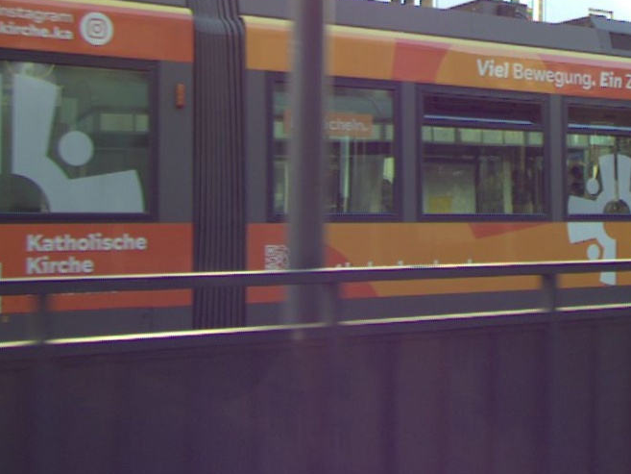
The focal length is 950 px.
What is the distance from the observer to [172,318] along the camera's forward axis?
7857 mm

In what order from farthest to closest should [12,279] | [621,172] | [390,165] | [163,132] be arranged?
[621,172] > [390,165] > [163,132] > [12,279]

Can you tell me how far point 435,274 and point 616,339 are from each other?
6.20ft

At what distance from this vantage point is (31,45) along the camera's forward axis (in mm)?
7334

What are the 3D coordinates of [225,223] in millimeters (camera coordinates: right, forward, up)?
(-758, 8152, 114)

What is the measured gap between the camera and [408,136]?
350 inches

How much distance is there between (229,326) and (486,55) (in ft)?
11.9

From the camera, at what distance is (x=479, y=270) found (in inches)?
363

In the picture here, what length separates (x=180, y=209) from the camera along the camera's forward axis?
7.87m

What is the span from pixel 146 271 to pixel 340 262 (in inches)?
221

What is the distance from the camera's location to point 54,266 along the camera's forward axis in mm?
7423

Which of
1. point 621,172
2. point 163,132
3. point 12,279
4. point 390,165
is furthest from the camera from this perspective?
point 621,172

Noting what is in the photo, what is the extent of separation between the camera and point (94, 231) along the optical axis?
24.8ft

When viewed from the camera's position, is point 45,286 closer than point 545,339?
Yes

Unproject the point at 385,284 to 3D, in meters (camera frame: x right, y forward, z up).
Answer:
(0.66, 8.76, -0.41)

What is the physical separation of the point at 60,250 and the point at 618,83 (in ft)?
20.0

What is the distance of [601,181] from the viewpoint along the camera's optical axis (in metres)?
9.95

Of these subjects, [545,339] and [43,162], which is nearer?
[43,162]

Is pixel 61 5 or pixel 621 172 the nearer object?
pixel 61 5

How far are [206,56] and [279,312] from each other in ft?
7.26

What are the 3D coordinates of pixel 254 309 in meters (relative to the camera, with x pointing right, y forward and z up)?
(-0.50, 8.19, -0.58)

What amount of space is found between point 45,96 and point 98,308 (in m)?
1.64

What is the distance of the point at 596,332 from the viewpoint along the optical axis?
9.57 meters
